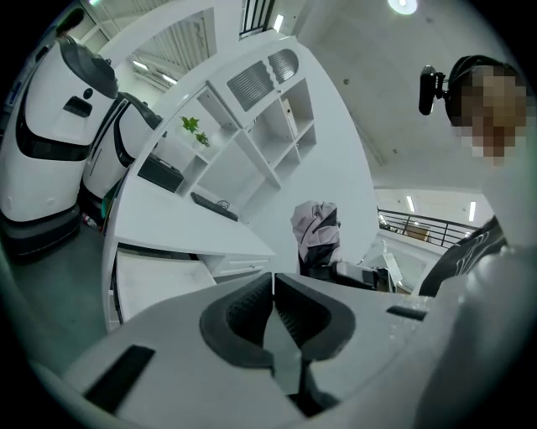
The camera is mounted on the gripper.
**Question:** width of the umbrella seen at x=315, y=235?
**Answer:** about 7.2 cm

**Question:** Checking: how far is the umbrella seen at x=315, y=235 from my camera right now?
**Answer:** about 18.5 cm

